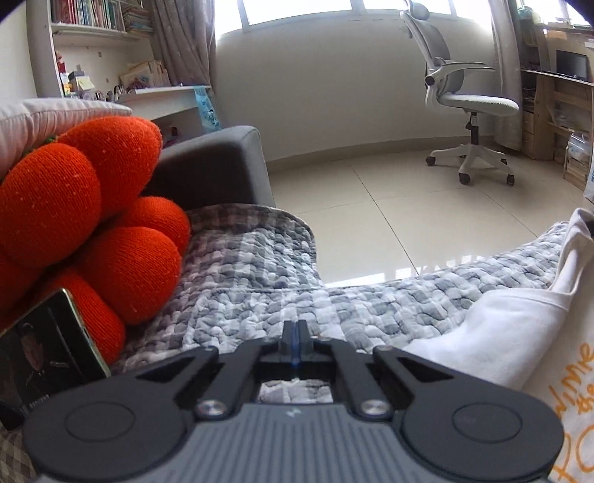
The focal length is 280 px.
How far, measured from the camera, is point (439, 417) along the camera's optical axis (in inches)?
1.97

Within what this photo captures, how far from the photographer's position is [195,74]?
1.384m

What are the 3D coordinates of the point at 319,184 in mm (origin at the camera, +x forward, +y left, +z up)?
(1561, -154, 447)

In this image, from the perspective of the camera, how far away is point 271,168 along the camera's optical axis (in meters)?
1.885

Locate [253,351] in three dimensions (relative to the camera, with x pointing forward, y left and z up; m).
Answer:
(0.092, 0.014, -0.031)

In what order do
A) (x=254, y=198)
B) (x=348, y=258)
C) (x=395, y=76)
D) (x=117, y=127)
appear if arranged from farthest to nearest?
(x=395, y=76) → (x=348, y=258) → (x=254, y=198) → (x=117, y=127)

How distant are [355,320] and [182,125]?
169.2 centimetres

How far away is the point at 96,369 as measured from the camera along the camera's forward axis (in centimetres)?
14.8

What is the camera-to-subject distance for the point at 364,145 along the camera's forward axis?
179.0cm

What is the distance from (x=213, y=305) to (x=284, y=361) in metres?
0.198

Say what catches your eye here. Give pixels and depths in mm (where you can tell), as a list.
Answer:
- orange lobed cushion [74, 222]: 193 mm
- grey-and-white checked quilt [259, 290]: 308 mm
- white shirt [520, 327]
- dark phone-like slab [44, 356]

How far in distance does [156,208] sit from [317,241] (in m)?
0.810

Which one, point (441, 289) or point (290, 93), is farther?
point (290, 93)

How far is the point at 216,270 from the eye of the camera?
1.080 ft

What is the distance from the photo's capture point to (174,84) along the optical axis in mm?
1405

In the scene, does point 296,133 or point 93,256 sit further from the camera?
point 296,133

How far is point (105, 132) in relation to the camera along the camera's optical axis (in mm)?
214

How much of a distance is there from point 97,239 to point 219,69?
1772 millimetres
